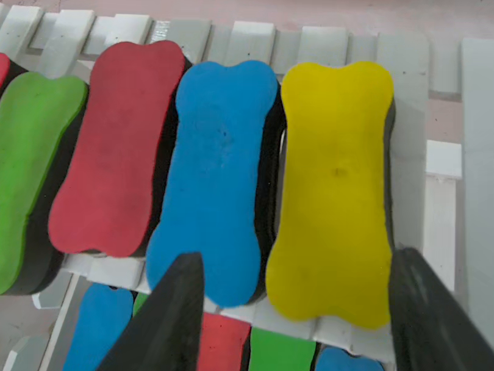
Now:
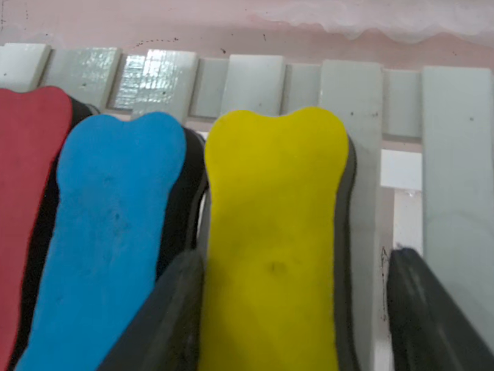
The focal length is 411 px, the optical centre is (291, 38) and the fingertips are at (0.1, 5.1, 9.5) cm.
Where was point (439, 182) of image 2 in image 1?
[475, 125]
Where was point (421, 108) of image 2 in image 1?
[460, 70]
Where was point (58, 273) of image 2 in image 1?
[180, 173]
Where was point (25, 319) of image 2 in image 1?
[157, 204]
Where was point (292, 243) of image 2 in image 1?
[351, 155]
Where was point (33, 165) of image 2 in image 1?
[155, 97]
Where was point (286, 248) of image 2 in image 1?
[347, 159]
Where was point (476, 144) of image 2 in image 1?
out of view
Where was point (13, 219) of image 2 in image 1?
[142, 134]
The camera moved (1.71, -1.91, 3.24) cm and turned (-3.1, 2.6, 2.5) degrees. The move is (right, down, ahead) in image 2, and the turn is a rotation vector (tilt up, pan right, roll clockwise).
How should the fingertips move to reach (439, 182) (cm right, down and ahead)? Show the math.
Match in image 1: (475, 125)
Lens distortion: small
Corrected for the turn = (475, 125) rotated by (3.1, -2.6, -2.5) degrees = (454, 93)
Disparity in y = 93 − 182 = -89 px
Pixels from centre = 93 − 38 = 55 px
Depth = (focal length × move down − pixels from centre × move ahead) / disparity = (411 × (-1.91) − 55 × 3.24) / (-89) = (-785.01 − 178.2) / (-89) = -963.21 / (-89) = 10.8 cm
Right of the camera ≈ 3.9 cm
Down from the camera ≈ 3.5 cm
From the fingertips = (right, down, depth) − fingertips = (3.9, 3.5, 10.8) − (0.1, 5.1, 9.5) = (3.8, -1.6, 1.3) cm
Between the fingers? no
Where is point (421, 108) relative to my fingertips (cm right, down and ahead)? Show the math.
Match in image 1: (460, 70)
Lens distortion: small
Corrected for the turn = (460, 70) rotated by (3.1, -2.6, -2.5) degrees = (439, 40)
Disparity in y = 40 − 108 = -68 px
Pixels from centre = 40 − 38 = 2 px
Depth = (focal length × move down − pixels from centre × move ahead) / disparity = (411 × (-1.91) − 2 × 3.24) / (-68) = (-785.01 − 6.48) / (-68) = -791.49 / (-68) = 11.6 cm
Right of the camera ≈ 3.7 cm
Down from the camera ≈ 1.8 cm
From the fingertips = (right, down, depth) − fingertips = (3.7, 1.8, 11.6) − (0.1, 5.1, 9.5) = (3.6, -3.3, 2.1) cm
Between the fingers? no
